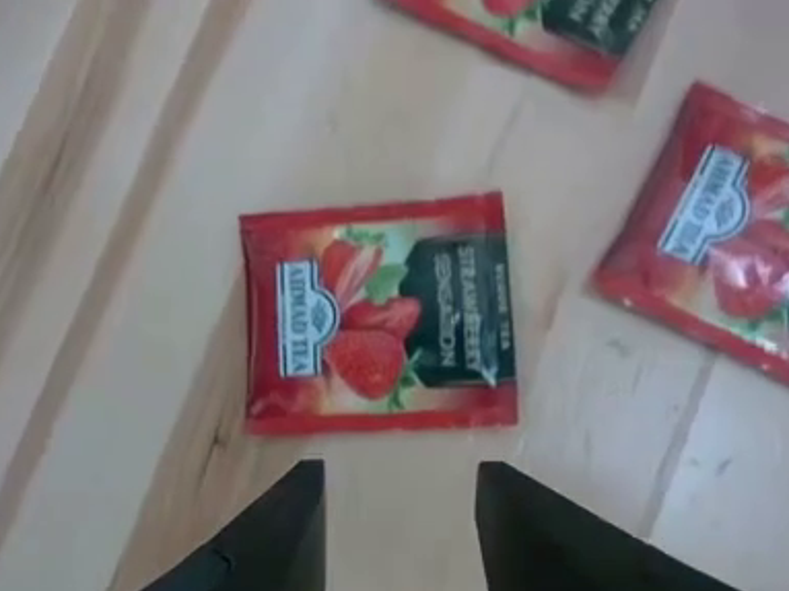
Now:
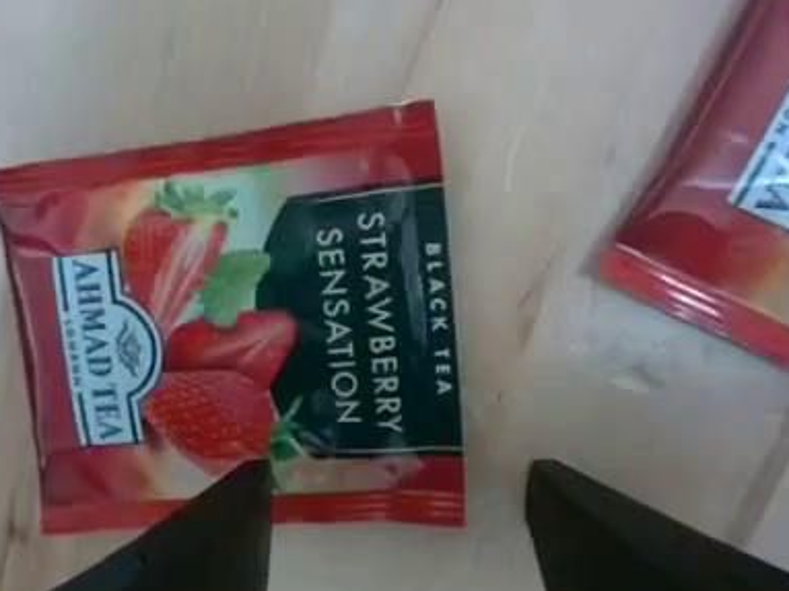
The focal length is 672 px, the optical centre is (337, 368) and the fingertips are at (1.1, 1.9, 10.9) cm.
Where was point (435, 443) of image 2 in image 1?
[499, 377]
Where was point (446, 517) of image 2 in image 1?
[506, 422]
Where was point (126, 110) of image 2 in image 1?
[324, 189]
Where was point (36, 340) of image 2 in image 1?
[259, 310]
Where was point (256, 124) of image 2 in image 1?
[401, 198]
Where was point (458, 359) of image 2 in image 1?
[513, 330]
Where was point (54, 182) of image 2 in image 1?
[281, 223]
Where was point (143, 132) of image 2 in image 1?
[336, 198]
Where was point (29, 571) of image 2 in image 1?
[225, 469]
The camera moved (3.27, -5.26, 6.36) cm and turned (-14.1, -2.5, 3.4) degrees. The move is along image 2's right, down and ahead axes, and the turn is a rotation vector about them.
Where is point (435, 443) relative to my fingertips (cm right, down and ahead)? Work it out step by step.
In image 1: (499, 377)
Lens distortion: small
Without the rotation = (499, 377) rotated by (14.1, 2.5, -3.4) degrees = (531, 197)
Shift in y = 197 − 443 = -246 px
Pixels from centre = 197 − 368 = -171 px
Depth = (focal length × move down − pixels from centre × move ahead) ÷ shift = (672 × (-5.26) − (-171) × 6.36) ÷ (-246) = (-3534.72 − (-1087.56)) ÷ (-246) = -2447.16 ÷ (-246) = 9.9 cm
Right of the camera = (x − centre x) × depth ÷ focal length = (435 − 337) × 9.9 ÷ 672 = 1.4 cm
Down from the camera = (y − centre y) × depth ÷ focal length = (443 − 368) × 9.9 ÷ 672 = 1.1 cm
From the fingertips = (right, down, depth) − fingertips = (1.4, 1.1, 9.9) − (1.1, 1.9, 10.9) = (0.3, -0.8, -1.0) cm
Between the fingers? maybe
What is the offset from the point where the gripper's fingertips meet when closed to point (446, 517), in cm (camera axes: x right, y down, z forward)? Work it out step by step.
In image 1: (506, 422)
Lens distortion: small
Without the rotation = (506, 422) rotated by (14.1, 2.5, -3.4) degrees = (538, 244)
Shift in y = 244 − 517 = -273 px
Pixels from centre = 244 − 368 = -124 px
Depth = (focal length × move down − pixels from centre × move ahead) ÷ shift = (672 × (-5.26) − (-124) × 6.36) ÷ (-273) = (-3534.72 − (-788.64)) ÷ (-273) = -2746.08 ÷ (-273) = 10.1 cm
Right of the camera = (x − centre x) × depth ÷ focal length = (446 − 337) × 10.1 ÷ 672 = 1.6 cm
Down from the camera = (y − centre y) × depth ÷ focal length = (517 − 368) × 10.1 ÷ 672 = 2.2 cm
From the fingertips = (right, down, depth) − fingertips = (1.6, 2.2, 10.1) − (1.1, 1.9, 10.9) = (0.5, 0.3, -0.8) cm
Between the fingers? yes
